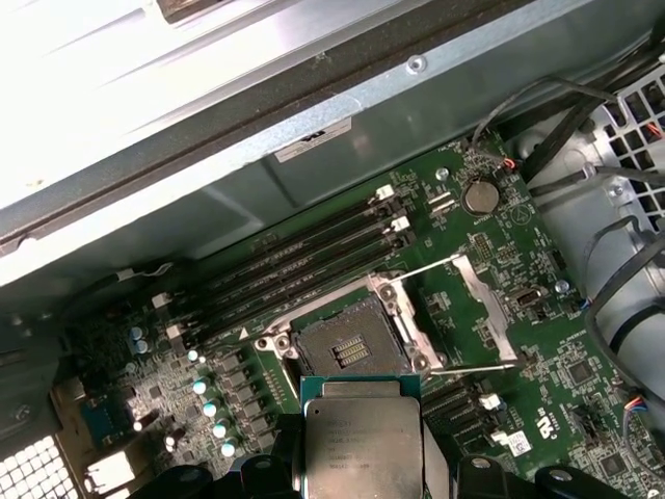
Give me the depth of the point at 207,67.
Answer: It's roughly 28.2cm from the lens.
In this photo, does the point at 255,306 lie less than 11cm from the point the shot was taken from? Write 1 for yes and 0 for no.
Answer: 0
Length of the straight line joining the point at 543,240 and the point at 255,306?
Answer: It's about 18.4cm.
